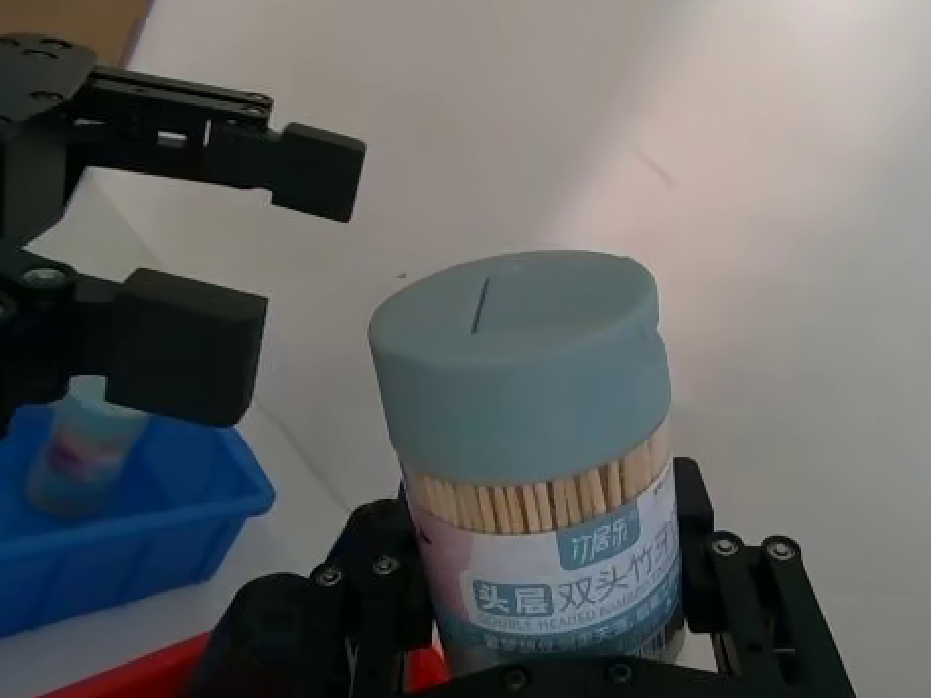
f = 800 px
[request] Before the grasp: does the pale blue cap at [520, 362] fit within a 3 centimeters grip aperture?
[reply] no
